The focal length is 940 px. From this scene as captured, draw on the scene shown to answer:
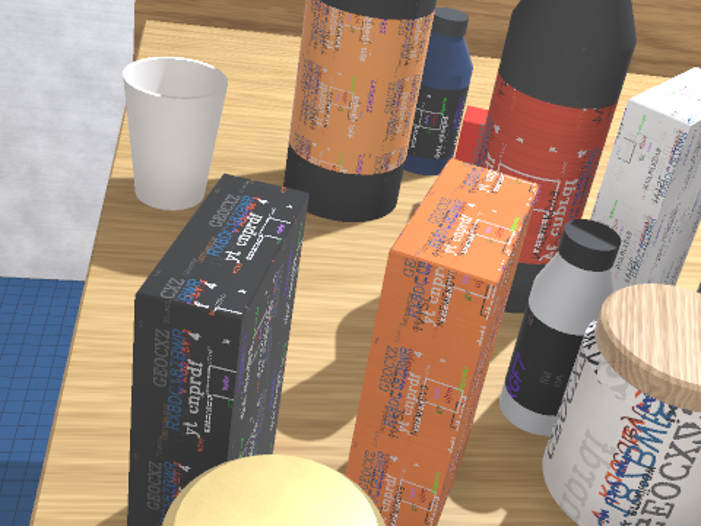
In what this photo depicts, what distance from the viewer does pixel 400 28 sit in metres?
0.61

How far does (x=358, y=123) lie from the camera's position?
0.64 m

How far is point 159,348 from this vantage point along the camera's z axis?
0.32m

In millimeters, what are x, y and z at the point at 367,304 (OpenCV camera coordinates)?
(11, 26, 608)

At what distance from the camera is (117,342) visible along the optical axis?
544 mm

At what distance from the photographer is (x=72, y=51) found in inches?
61.60

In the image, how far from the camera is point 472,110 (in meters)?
0.70

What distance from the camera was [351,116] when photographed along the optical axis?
25.26 inches

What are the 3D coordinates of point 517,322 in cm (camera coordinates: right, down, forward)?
(10.9, 3.9, 61.5)

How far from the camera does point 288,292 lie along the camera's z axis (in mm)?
394

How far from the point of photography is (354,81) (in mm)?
627

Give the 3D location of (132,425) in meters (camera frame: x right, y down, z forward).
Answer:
(-0.078, 0.058, 0.346)
